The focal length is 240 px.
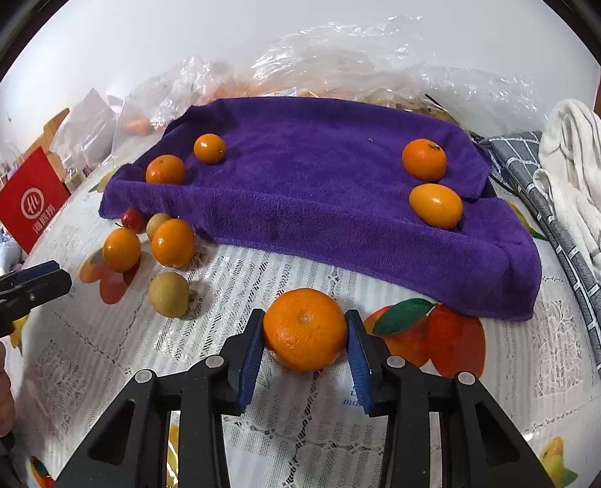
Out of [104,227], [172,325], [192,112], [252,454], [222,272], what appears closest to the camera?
[252,454]

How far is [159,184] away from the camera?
0.159 m

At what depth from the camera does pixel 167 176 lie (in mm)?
189

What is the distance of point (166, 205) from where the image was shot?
0.163m

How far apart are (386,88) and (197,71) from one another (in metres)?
0.289

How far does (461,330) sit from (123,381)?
8.22 inches

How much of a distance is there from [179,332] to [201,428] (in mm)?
92

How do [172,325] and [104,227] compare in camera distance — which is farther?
[104,227]

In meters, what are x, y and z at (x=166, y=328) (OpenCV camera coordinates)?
(-0.083, 0.051, 0.126)

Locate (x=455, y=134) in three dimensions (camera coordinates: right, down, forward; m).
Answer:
(0.178, -0.129, 0.217)

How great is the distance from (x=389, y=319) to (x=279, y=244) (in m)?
0.080

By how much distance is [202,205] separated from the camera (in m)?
0.149

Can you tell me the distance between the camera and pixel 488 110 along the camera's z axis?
214mm

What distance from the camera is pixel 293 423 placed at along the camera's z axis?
92 millimetres

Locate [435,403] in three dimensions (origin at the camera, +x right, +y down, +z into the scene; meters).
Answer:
(0.045, 0.053, 0.058)

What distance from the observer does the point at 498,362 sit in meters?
0.096

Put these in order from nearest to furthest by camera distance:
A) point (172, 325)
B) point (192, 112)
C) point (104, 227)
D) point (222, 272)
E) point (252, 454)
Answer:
1. point (252, 454)
2. point (172, 325)
3. point (222, 272)
4. point (104, 227)
5. point (192, 112)

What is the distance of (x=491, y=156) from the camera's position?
222 millimetres

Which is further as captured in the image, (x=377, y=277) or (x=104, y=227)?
(x=104, y=227)

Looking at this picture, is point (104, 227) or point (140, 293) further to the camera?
point (104, 227)

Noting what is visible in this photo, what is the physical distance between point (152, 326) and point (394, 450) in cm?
14.5

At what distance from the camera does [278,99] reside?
274mm

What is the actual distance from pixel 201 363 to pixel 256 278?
7.8 centimetres
